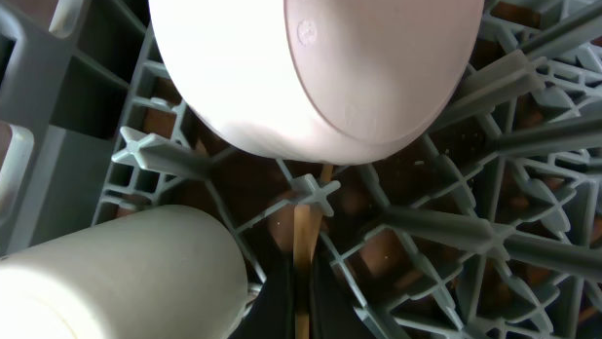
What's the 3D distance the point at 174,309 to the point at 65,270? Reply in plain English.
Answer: They're about 1.2 inches apart.
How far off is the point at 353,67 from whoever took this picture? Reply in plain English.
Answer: About 3.5 inches.
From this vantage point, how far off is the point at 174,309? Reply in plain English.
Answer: It's about 3.6 inches away.
